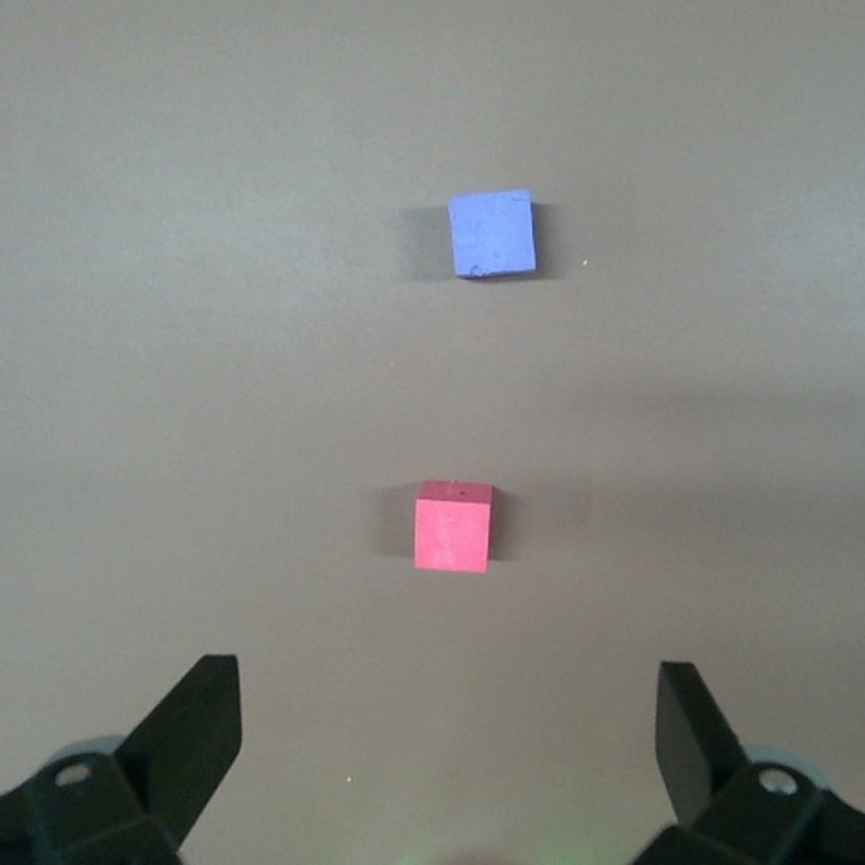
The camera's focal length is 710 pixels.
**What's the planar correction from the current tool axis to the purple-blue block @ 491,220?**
0.7 cm to the right, 18.9 cm up.

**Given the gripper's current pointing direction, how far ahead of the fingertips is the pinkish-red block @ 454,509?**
40.8 cm.

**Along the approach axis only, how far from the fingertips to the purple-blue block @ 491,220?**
38.4 cm.

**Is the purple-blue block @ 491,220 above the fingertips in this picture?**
Yes.

